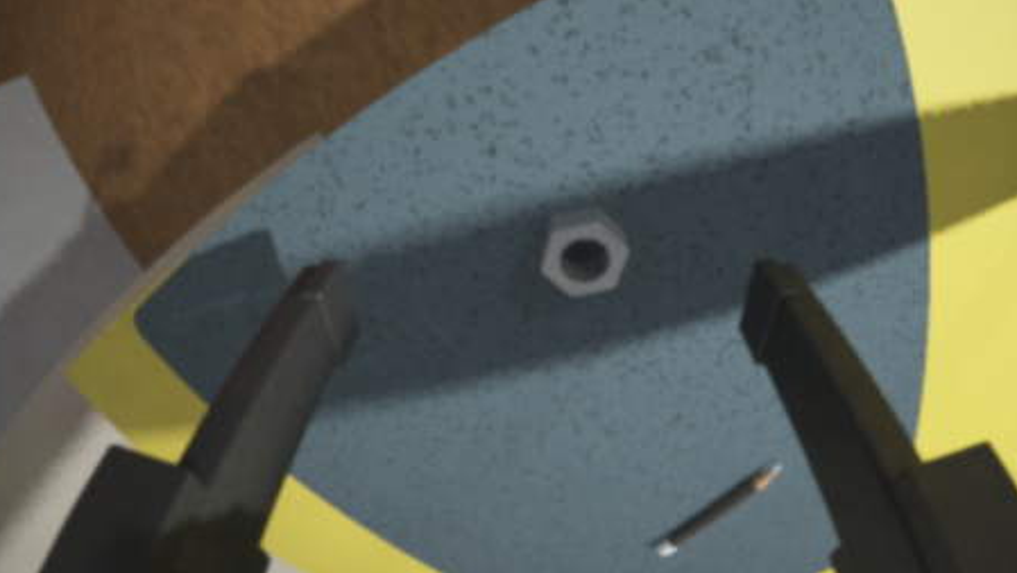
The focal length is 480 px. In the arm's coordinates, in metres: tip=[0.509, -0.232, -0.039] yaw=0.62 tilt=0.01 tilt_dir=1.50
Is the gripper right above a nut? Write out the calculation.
Nut: pixel (592, 268)
Where the gripper would land: (548, 217)
Error right in the image ≈ 0.015 m
Error up in the image ≈ -0.017 m
Image right, in the arm's axes = (cos(yaw), sin(yaw)) = (cos(0.62), sin(0.62)) = (0.814, 0.581)
Image up, in the arm's axes = (-sin(yaw), cos(yaw)) = (-0.581, 0.814)
Move = error right × image right + error up × image up = 0.015 × (0.814, 0.581) + (-0.017) × (-0.581, 0.814) = (0.022, -0.005) m
Target = tip + move = (0.509, -0.232) + (0.022, -0.005) = (0.531, -0.237) m
Distance to move = √(0.022² + (-0.005)²) = 0.023 m
Lined up (within 0.02 m)? 0.023 ≥ 0.02, so no
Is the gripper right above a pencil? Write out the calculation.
Pencil: pixel (716, 512)
Where the gripper would land: (548, 217)
Error right in the image ≈ 0.105 m
Error up in the image ≈ -0.200 m
Image right, in the arm's axes = (cos(yaw), sin(yaw)) = (cos(0.62), sin(0.62)) = (0.814, 0.581)
Image up, in the arm's axes = (-sin(yaw), cos(yaw)) = (-0.581, 0.814)
Move = error right × image right + error up × image up = 0.105 × (0.814, 0.581) + (-0.200) × (-0.581, 0.814) = (0.202, -0.102) m
Target = tip + move = (0.509, -0.232) + (0.202, -0.102) = (0.711, -0.334) m
Distance to move = √(0.202² + (-0.102)²) = 0.226 m
Lined up (within 0.02 m)? 0.226 ≥ 0.02, so no
